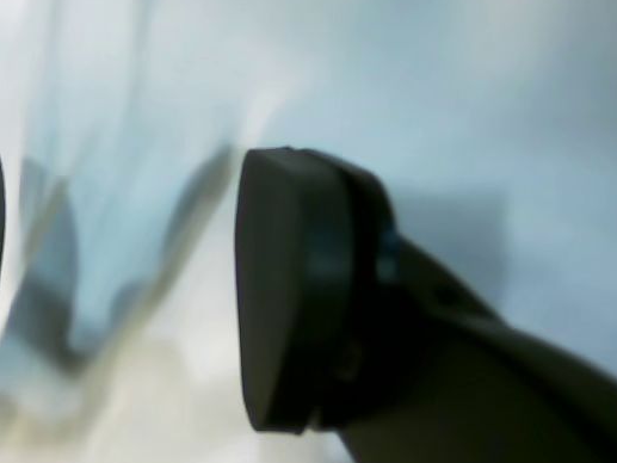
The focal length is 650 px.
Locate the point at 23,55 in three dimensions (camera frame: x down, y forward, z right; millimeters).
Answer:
(-41, 141, -66)

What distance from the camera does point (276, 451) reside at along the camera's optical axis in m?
0.169

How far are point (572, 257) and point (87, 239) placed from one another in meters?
0.113

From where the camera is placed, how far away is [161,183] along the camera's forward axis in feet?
0.501

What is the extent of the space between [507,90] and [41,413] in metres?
0.136

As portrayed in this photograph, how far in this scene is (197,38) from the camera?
14.7cm

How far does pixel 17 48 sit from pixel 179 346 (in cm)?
8.2

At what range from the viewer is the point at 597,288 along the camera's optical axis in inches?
6.74

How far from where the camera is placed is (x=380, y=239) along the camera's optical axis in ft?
0.283

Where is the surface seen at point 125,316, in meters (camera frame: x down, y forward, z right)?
(0.021, 0.157, -0.045)

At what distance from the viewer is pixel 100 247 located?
0.153 m

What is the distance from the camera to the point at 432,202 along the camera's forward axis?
6.39 inches

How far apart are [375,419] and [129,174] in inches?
3.39

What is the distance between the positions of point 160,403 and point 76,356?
0.97 inches

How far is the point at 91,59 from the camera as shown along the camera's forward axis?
0.144m

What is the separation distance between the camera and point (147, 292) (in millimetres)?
157

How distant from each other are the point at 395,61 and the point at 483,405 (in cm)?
9.6

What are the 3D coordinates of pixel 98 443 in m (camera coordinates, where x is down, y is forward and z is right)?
(0.055, 0.161, -0.054)
